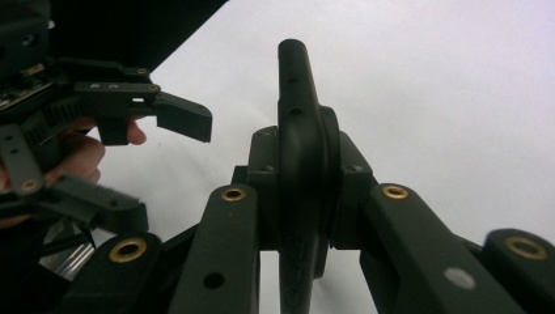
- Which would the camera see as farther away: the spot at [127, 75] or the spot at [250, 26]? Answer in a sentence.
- That would be the spot at [250, 26].
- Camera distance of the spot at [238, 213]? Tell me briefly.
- About 6.7 centimetres from the camera.
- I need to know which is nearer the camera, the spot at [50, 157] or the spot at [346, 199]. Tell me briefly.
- The spot at [346, 199], by the look of it.
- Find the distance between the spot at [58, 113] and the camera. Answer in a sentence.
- I'd estimate 16.7 centimetres.
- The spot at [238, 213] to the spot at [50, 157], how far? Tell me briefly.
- Looks like 18.3 centimetres.
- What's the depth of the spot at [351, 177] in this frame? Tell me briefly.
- Roughly 7.7 centimetres.
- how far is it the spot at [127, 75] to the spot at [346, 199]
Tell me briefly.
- 18.0 centimetres
